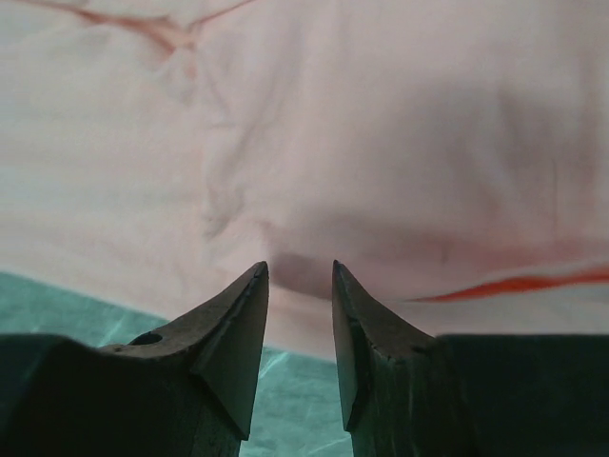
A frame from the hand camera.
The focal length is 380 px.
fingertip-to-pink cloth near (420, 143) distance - 71 mm
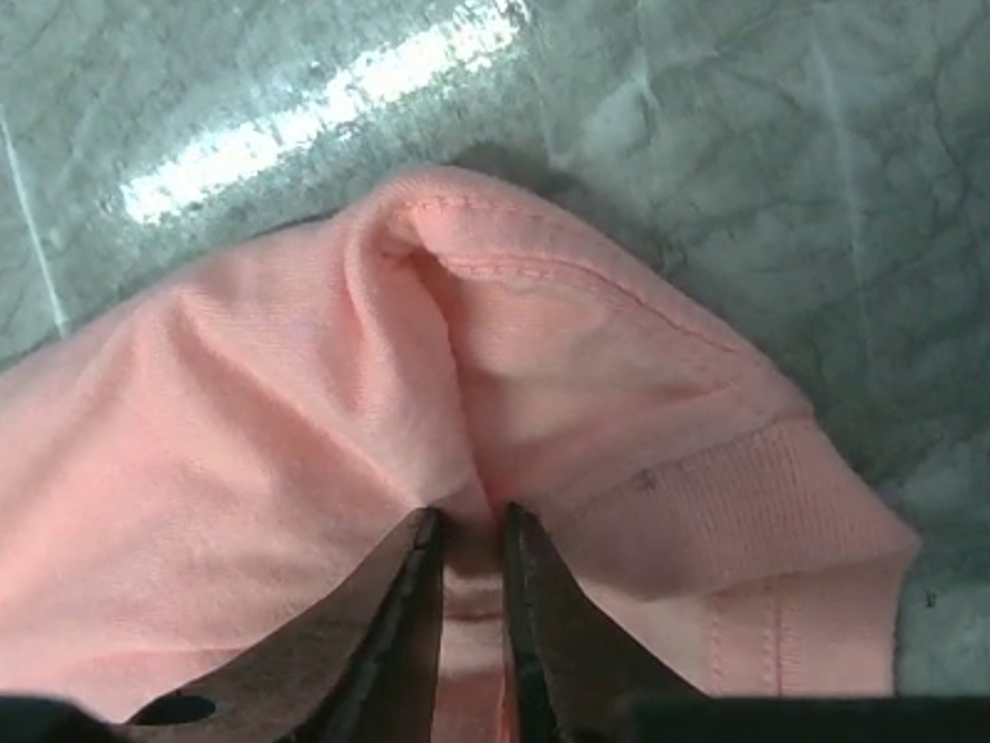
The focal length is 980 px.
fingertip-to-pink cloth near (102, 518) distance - 61 mm
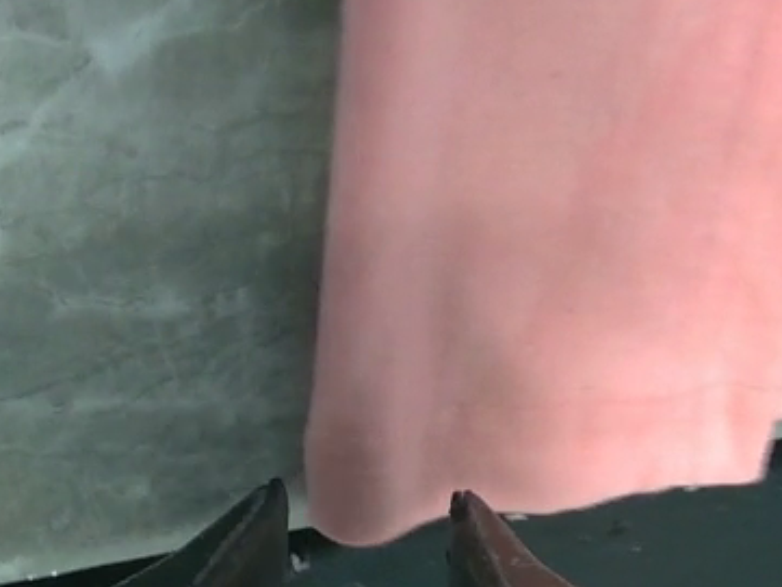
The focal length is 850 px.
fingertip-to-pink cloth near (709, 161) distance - 90 mm
